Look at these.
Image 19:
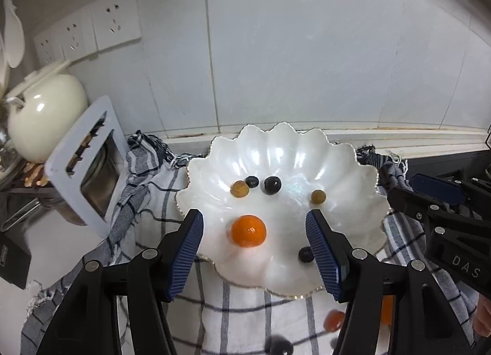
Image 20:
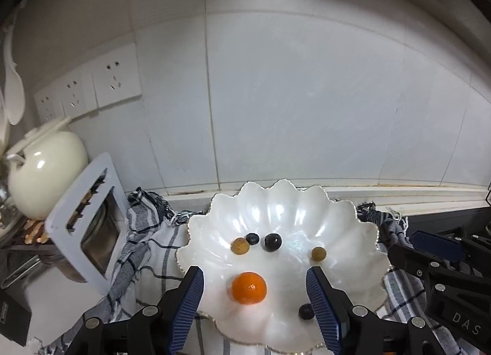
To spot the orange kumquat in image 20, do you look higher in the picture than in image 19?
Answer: No.
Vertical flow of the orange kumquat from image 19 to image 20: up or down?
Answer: Down.
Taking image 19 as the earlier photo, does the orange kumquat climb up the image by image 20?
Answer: No.
